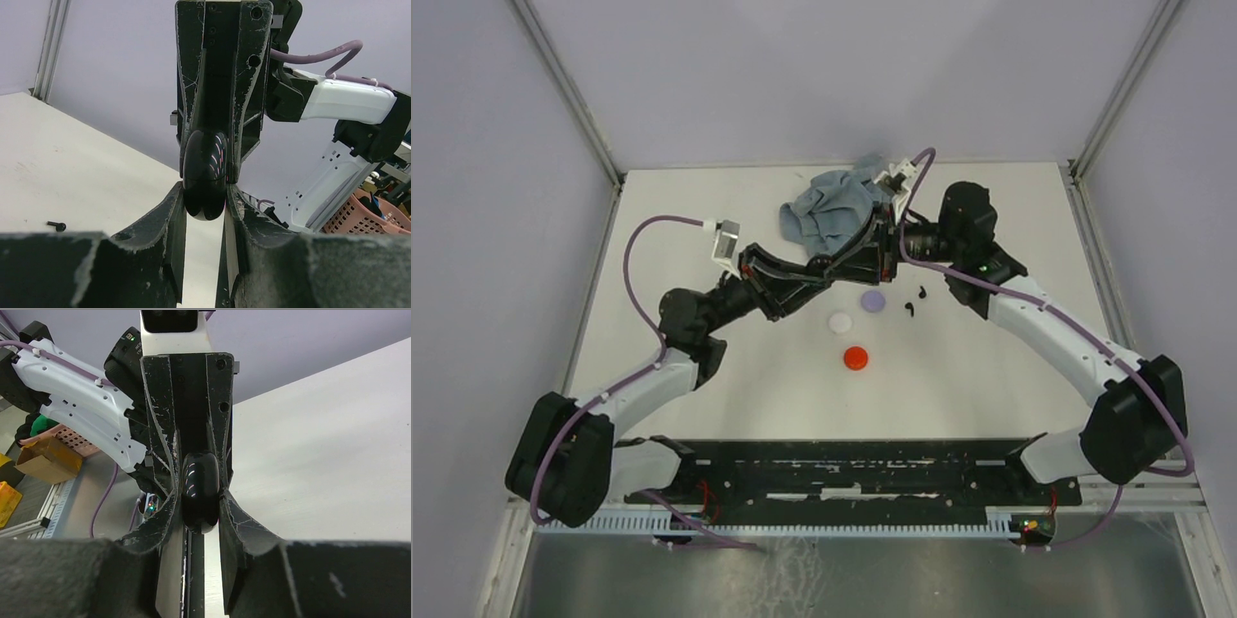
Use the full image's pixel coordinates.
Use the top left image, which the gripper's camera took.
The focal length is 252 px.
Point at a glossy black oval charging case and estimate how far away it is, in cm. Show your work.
Location: (204, 172)
Opposite edges: (184, 174), (225, 175)
Span in pixels = sqrt((225 - 184)**2 + (175 - 174)**2) = 41 px
True span ~ 2.1 cm
Depth = focal length * true span / span in pixels = 252 * 2.1 / 41 = 12.9 cm
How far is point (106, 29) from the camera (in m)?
0.724
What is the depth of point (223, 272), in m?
0.533
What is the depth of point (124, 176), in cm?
64.4
